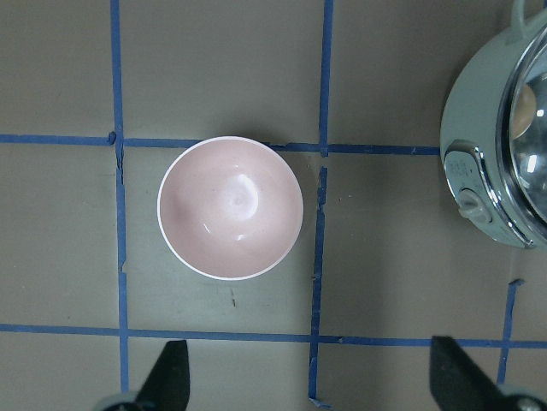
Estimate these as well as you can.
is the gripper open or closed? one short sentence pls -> The gripper is open.
Could you tell me how far apart the spot at (x=163, y=209) and the empty pink bowl at (x=230, y=209) really are? [centimetres] Answer in JSON. -> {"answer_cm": 8}
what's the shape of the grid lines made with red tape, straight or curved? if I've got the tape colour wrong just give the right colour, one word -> Blue
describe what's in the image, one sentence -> A pink bowl sits on a grey surface marked with a grid of blue tape, with a pale green appliance with a clear lid at the right and two dark gripper fingers at the bottom edge.
Is the spot at (x=163, y=209) further away from the camera than the spot at (x=123, y=285)? Answer in JSON. -> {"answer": false}
